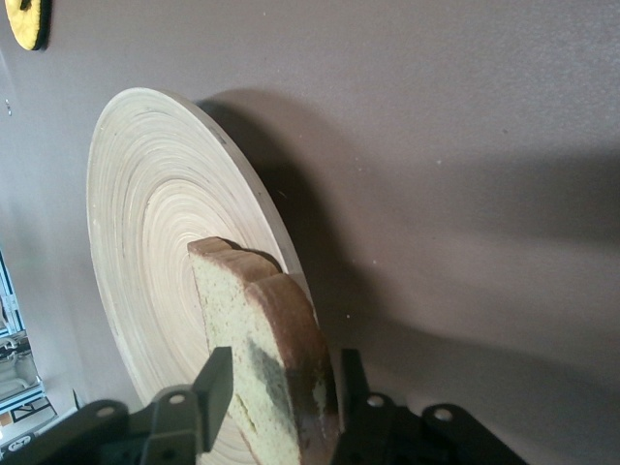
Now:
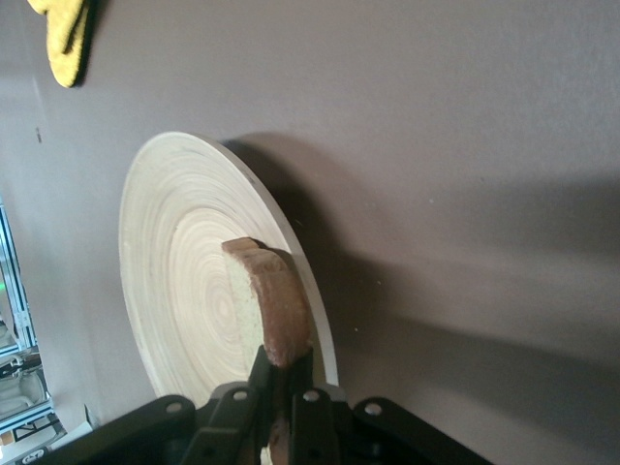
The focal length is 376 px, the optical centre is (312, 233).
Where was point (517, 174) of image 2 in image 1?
[553, 123]
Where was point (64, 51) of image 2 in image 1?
[22, 7]
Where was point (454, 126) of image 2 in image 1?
[471, 64]
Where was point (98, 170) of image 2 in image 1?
[69, 142]
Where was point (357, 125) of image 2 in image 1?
[349, 72]
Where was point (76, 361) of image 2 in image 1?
[61, 346]
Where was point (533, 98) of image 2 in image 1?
[581, 16]
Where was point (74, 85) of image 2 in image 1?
[36, 47]
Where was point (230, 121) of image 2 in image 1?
[202, 78]
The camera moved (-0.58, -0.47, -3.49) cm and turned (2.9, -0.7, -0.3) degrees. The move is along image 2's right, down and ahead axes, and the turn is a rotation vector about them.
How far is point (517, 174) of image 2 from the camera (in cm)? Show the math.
In image 1: (553, 123)
Lens distortion: small
Corrected for the turn = (553, 123) rotated by (-2.9, 0.7, 0.3) degrees = (557, 144)
Shift in x = 557 - 517 = 40 px
Pixels from centre = 557 - 312 = 245 px
Depth = (focal length * move right - pixels from centre * move ahead) / shift = (376 * (-0.58) - 245 * (-3.49)) / 40 = (-218.08 - (-855.05)) / 40 = 636.97 / 40 = 15.9 cm
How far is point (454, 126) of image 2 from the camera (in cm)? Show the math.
In image 1: (471, 64)
Lens distortion: small
Corrected for the turn = (471, 64) rotated by (-2.9, 0.7, 0.3) degrees = (474, 86)
Shift in y = 86 - 126 = -40 px
Pixels from centre = 86 - 233 = -147 px
Depth = (focal length * move down - pixels from centre * move ahead) / shift = (376 * (-0.47) - (-147) * (-3.49)) / (-40) = (-176.72 - 513.03) / (-40) = -689.75 / (-40) = 17.2 cm
